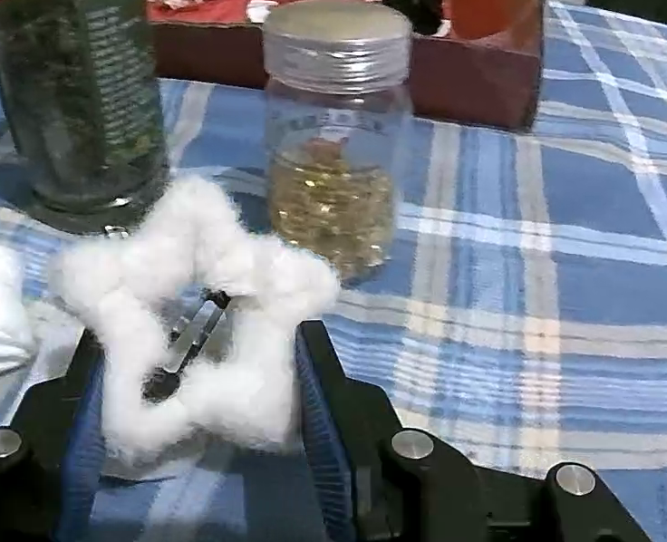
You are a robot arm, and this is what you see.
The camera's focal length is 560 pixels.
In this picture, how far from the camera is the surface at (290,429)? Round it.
11 cm
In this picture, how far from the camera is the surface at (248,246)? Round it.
12 cm
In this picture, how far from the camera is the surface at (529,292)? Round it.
18 cm
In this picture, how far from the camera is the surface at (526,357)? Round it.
16 cm
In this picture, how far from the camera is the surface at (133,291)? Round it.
11 cm
